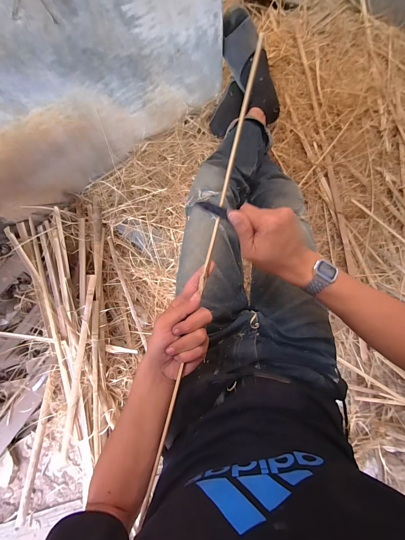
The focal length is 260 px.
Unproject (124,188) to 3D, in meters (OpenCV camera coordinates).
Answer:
(-0.281, -0.294, 0.945)

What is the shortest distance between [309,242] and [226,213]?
0.342m

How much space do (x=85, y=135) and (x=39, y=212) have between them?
347 mm

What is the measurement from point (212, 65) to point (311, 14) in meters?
0.625

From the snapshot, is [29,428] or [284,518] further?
[29,428]

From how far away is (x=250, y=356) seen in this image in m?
0.467

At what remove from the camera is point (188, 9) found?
0.683 metres

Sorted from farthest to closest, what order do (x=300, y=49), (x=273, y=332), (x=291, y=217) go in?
(x=300, y=49) → (x=273, y=332) → (x=291, y=217)

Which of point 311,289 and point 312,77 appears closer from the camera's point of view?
point 311,289

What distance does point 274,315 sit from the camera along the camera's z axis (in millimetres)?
552

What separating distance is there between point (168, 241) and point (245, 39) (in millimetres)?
679

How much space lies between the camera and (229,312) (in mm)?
535

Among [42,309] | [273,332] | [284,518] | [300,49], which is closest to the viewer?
[284,518]

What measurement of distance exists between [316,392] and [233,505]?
0.264 meters

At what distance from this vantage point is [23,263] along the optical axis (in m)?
0.919

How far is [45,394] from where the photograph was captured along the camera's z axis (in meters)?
0.813

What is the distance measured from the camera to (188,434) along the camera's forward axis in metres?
0.404

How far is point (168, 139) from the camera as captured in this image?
0.973 m

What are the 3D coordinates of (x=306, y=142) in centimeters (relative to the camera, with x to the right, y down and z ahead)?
(35.5, -43.6, 89.0)

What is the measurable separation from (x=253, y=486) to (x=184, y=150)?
3.150 ft

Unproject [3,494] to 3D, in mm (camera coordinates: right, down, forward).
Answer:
(-635, 718, 822)

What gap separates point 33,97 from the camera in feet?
2.115

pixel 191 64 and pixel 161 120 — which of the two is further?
pixel 161 120
